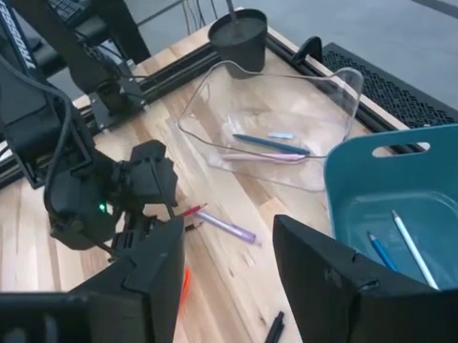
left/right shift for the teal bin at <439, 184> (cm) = 30.0 to the right
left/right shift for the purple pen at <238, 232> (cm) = 4.9 to the right
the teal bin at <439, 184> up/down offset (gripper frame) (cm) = 9.7 down
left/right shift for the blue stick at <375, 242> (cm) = 21.9 to the right
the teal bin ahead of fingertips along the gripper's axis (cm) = 27.1
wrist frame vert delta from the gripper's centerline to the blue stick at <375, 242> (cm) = 17.0 down
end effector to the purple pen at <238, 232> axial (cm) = 31.7
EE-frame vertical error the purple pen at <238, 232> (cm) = 19.5 down
